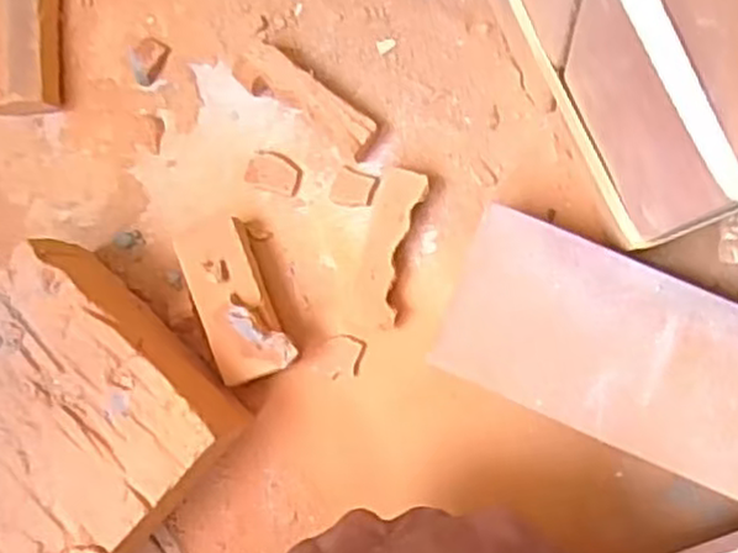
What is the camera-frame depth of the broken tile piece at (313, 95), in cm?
32.3
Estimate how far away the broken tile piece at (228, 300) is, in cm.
31.8
